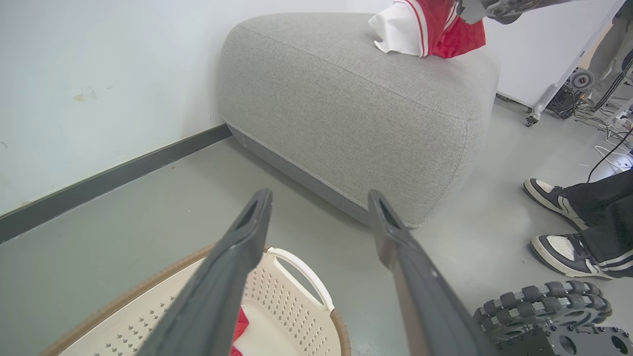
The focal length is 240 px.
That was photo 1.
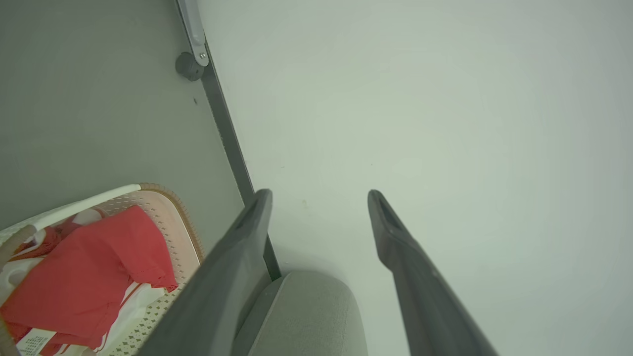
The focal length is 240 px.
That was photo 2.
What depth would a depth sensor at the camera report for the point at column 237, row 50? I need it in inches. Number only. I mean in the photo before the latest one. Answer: 17.9
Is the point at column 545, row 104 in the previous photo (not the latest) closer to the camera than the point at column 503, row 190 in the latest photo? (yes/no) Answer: no
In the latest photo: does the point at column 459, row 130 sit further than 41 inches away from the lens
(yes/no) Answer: no
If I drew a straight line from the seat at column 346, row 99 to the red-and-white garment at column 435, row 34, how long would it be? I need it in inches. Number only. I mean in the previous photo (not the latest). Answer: 8.2
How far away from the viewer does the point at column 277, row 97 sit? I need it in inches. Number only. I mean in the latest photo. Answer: 23.0
